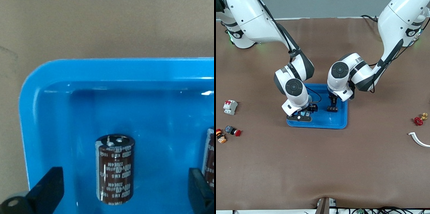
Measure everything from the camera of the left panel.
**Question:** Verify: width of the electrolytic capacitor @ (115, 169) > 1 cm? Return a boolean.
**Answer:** True

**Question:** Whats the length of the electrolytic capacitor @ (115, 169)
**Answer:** I'd say 5.3 cm.

